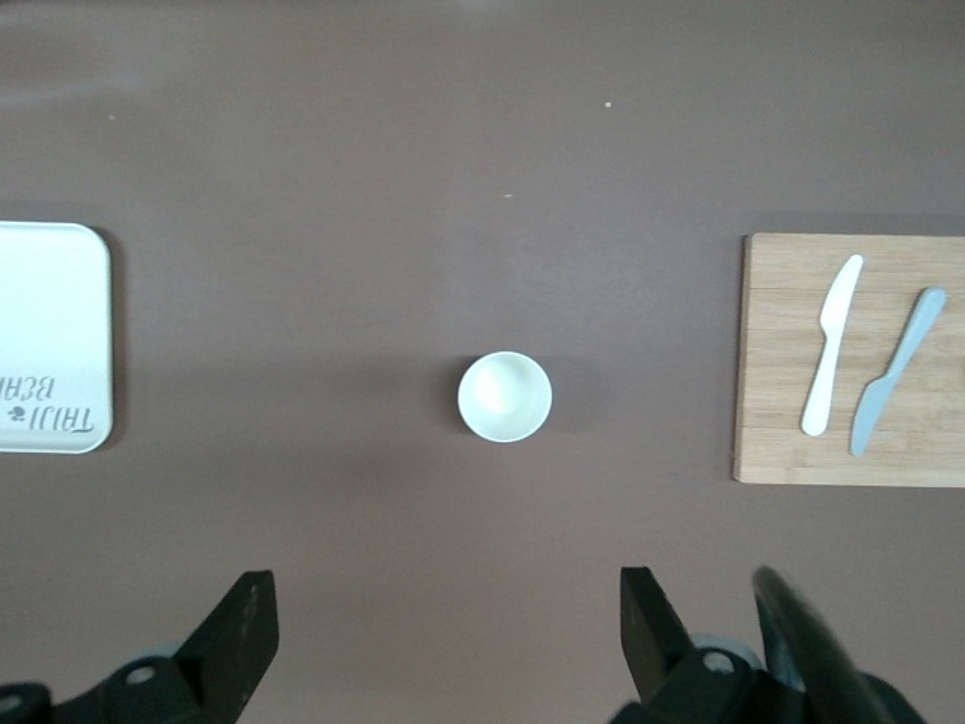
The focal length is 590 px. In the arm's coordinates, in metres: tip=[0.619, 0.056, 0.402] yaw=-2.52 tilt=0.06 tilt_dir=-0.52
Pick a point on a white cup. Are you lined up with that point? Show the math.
White cup: at (504, 391)
Where the gripper would land: (481, 404)
Offset right in the image ≈ 0.021 m
Offset up in the image ≈ 0.011 m
Image right, in the arm's axes = (cos(yaw), sin(yaw)) = (cos(-2.52), sin(-2.52)) = (-0.813, -0.582)
Image up, in the arm's axes = (-sin(yaw), cos(yaw)) = (0.582, -0.813)
Move = offset right × image right + offset up × image up = 0.021 × (-0.813, -0.582) + 0.011 × (0.582, -0.813) = (-0.011, -0.021) m
New position = tip + move = (0.619, 0.056) + (-0.011, -0.021) = (0.608, 0.035) m
Distance to move = √((-0.011)² + (-0.021)²) = 0.024 m
Lined up (within 0.02 m)? 0.024 ≥ 0.02, so no
